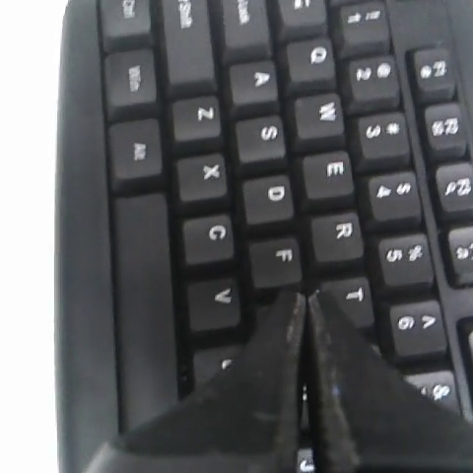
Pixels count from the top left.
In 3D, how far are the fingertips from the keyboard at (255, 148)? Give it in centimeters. 6.3
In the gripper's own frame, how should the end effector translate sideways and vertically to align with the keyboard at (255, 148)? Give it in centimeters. left by 1.5, then up by 4.1
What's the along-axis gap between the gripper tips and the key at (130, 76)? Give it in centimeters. 6.1
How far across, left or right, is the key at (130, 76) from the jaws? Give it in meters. left by 0.055
